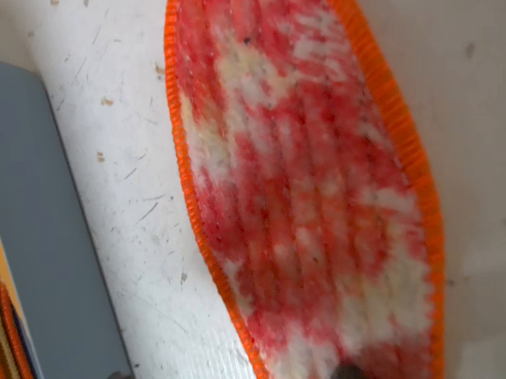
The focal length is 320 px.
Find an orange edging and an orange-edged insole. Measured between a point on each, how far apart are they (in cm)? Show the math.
Orange edging: pixel (423, 183), depth ≈ 7.8 cm
Orange-edged insole: pixel (313, 204), depth ≈ 9.2 cm
Difference across the image ≈ 2.3 cm
Depth difference = 9.2 - 7.8 = 1.4 cm
Distance = sqrt(difference across the image^2 + depth difference^2) = sqrt(2.3^2 + 1.4^2) = 2.7 cm
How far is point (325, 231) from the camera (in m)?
0.09
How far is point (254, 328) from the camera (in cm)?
11.1
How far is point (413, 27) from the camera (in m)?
0.08
